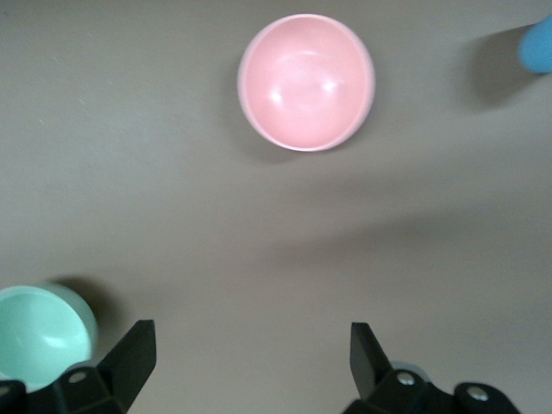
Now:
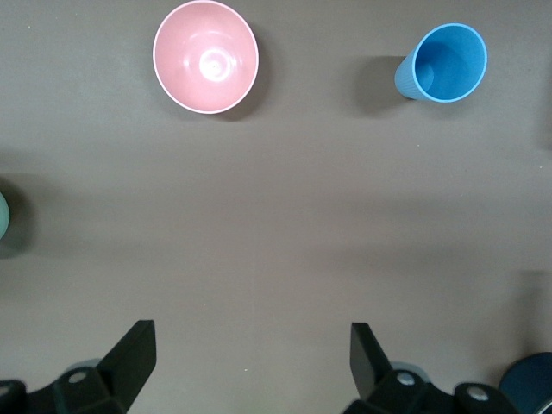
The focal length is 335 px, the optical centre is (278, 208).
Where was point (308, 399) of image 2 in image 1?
out of view
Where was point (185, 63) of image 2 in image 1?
[274, 95]
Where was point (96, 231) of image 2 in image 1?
[195, 316]
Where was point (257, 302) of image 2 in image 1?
[400, 354]
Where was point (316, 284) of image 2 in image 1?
[467, 317]
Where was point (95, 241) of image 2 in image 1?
[196, 327]
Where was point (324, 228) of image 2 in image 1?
[465, 250]
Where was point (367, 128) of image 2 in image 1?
[496, 121]
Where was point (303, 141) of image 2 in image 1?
[422, 154]
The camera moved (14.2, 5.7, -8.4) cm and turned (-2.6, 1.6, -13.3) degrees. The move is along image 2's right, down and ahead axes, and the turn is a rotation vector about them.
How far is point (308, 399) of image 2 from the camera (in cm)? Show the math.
In image 1: out of view, so can't triangulate
Depth by eye ≈ 60.4 cm
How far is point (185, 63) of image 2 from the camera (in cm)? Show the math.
In image 1: (274, 95)
Lens distortion: small
Corrected for the turn = (274, 95) rotated by (2.6, -1.6, 13.3) degrees = (293, 79)
Shift in x = 293 − 185 = 108 px
Pixels from centre = 293 − 278 = 15 px
Depth = (focal length × move right − pixels from centre × move ahead) / shift = (335 × 14.2 − 15 × (-8.4)) / 108 = (4757 − (-126)) / 108 = 4883 / 108 = 45.2 cm
